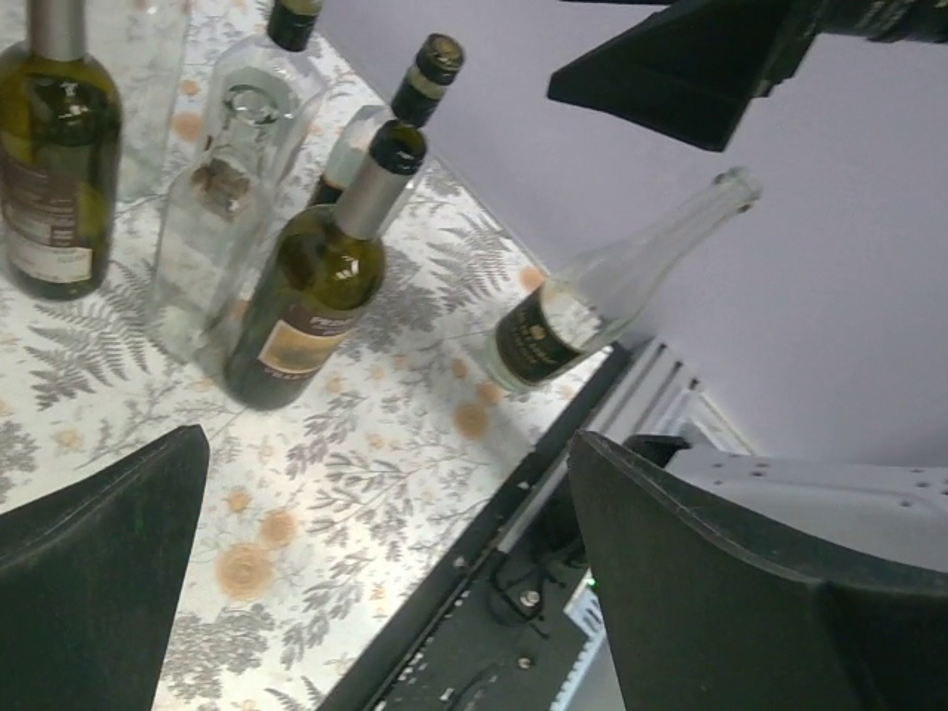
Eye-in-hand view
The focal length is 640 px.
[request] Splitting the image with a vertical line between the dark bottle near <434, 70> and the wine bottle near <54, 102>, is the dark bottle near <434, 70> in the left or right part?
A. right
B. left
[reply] A
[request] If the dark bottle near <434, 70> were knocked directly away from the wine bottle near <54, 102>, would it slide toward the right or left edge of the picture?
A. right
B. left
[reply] A
